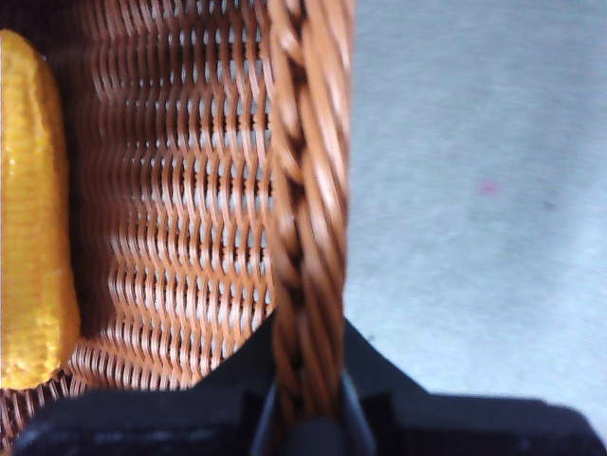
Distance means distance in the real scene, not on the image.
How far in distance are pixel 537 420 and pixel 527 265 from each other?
0.830 feet

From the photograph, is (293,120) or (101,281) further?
(101,281)

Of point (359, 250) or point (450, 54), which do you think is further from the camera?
point (359, 250)

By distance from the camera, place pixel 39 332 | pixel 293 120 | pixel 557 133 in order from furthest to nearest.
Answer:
pixel 557 133
pixel 39 332
pixel 293 120

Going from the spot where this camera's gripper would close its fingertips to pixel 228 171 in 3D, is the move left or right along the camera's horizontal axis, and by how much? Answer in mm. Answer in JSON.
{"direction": "left", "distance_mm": 33}

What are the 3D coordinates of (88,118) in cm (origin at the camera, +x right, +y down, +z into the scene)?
(-10.3, -5.0, 19.9)

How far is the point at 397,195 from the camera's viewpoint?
29.8 cm

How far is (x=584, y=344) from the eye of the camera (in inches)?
10.94

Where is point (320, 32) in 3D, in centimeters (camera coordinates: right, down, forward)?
(0.2, -3.5, 7.7)

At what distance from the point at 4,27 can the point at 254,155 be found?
0.155 m

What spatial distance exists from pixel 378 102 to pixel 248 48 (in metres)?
0.149

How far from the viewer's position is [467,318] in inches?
11.64

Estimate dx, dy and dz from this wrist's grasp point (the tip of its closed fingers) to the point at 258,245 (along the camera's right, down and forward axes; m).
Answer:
(-0.020, -0.019, 0.033)

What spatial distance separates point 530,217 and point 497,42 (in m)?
0.112

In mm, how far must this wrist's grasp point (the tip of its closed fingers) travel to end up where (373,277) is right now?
182

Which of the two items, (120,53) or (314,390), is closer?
(314,390)

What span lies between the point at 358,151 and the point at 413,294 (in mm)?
108

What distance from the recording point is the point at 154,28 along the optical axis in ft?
0.586

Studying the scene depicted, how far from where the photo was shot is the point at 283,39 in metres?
0.079

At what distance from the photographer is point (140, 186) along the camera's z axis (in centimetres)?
18.8

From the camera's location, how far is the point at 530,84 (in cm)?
26.7

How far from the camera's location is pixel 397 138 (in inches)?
11.52

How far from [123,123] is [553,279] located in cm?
26.8

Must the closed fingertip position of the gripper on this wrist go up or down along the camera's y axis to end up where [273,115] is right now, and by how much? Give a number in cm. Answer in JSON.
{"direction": "up", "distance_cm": 4.7}

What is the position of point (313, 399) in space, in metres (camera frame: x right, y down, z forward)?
(0.000, 0.035, 0.087)

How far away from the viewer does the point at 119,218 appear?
0.635 feet

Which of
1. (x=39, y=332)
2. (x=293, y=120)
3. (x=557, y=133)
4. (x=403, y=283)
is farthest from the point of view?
(x=403, y=283)
